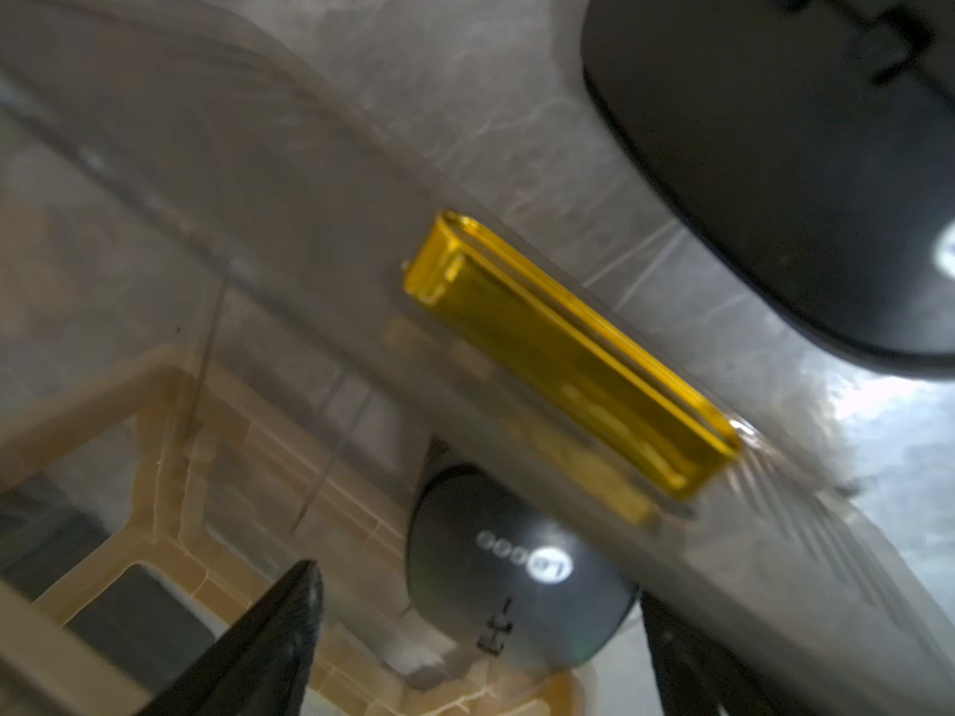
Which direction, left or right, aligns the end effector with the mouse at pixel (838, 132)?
right
